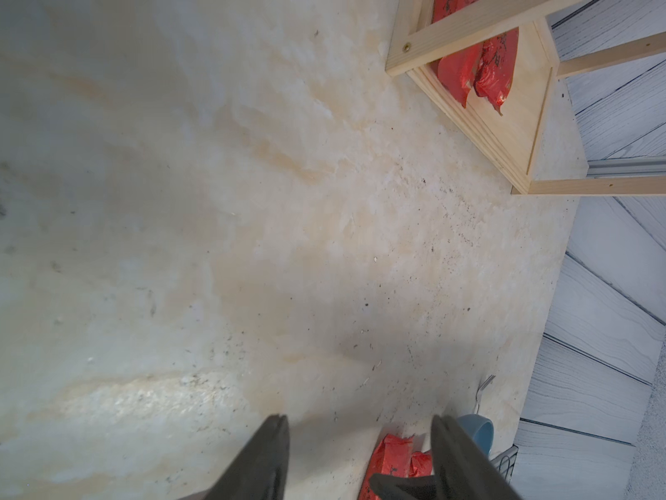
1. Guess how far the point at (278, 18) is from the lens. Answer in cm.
Maybe 17.3 centimetres.
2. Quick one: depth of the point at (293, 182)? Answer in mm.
193 millimetres or so.
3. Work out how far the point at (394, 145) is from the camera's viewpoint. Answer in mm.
That's 248 millimetres.
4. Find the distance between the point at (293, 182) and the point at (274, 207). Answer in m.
Around 0.021 metres, point to point.
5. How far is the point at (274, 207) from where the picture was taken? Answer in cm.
Looks like 18.8 centimetres.
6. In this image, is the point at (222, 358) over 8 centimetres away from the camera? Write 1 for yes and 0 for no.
1
